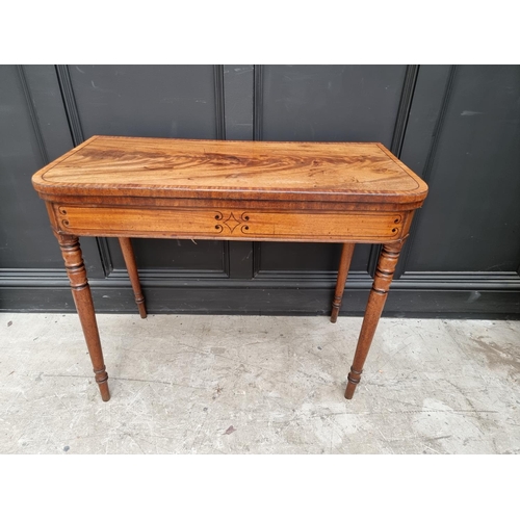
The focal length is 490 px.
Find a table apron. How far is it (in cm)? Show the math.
Pixel: (233, 225)
Opposite edges: (52, 218), (405, 228)
Size in the image = √((405 - 52)² + (228 - 218)²) = 353 px
Physical size ≈ 82.0 cm
Distance = focal length × physical size / size in the image = 490 × 82.0 / 353 = 113.8 cm
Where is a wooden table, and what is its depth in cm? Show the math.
Pixel: (229, 208)
Opposite edges: (48, 205), (416, 208)
Size in the image = √((416 - 48)² + (208 - 205)²) = 368 px
Physical size ≈ 85.8 cm
Distance = focal length × physical size / size in the image = 490 × 85.8 / 368 = 114.2 cm
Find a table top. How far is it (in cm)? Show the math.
Pixel: (232, 170)
Opposite edges: (42, 170), (425, 185)
Size in the image = √((425 - 42)² + (185 - 170)²) = 383 px
Physical size ≈ 92.4 cm
Distance = focal length × physical size / size in the image = 490 × 92.4 / 383 = 118.2 cm
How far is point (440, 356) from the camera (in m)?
1.595
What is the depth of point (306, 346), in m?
1.616
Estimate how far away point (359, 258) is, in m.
1.684
